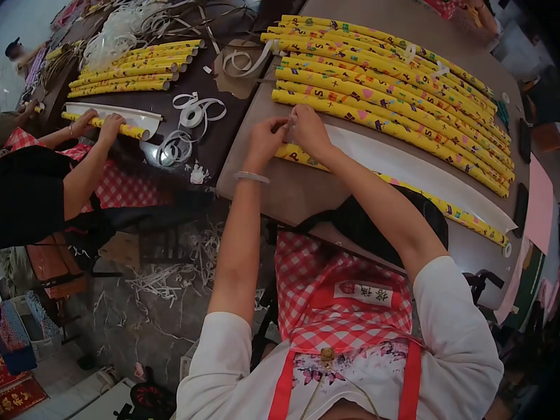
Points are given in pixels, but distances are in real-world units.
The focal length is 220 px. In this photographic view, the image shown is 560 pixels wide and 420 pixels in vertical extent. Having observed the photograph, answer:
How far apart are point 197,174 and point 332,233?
0.32 m

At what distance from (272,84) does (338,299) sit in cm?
51.5

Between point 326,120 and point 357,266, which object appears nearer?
point 326,120

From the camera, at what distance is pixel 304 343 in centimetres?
26.1

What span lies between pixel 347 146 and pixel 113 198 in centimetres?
64.1

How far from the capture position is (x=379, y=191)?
0.28m

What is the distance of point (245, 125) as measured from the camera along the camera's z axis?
0.45m

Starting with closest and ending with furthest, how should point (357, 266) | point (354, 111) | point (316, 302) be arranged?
point (354, 111) → point (316, 302) → point (357, 266)

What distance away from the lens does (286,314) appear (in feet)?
1.61

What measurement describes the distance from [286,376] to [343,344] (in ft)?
0.30

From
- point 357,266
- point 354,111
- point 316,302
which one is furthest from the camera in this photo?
point 357,266

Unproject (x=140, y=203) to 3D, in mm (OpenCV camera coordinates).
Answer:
(-462, -24, 604)

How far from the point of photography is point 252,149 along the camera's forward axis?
0.36 m

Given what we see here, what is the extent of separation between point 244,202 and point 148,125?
380mm

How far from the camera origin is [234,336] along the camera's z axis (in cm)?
24.0

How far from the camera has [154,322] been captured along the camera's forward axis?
50.66 inches

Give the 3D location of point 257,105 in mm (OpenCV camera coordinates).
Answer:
(-47, -236, 443)

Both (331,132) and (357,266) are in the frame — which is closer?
(331,132)

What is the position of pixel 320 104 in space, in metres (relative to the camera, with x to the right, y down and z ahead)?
(0.087, -0.216, 0.399)

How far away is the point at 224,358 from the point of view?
210 mm

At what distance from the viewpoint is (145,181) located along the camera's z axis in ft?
2.07

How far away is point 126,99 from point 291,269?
2.349ft

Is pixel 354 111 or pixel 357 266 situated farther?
pixel 357 266
